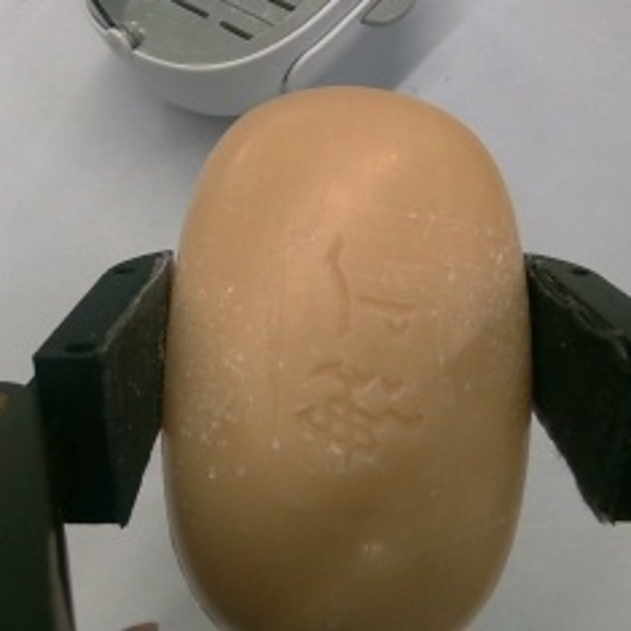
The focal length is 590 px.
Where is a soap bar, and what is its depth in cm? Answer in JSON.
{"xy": [345, 420], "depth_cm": 7.6}
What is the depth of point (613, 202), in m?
0.210
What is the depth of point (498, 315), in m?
0.084
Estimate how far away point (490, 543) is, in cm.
7.9
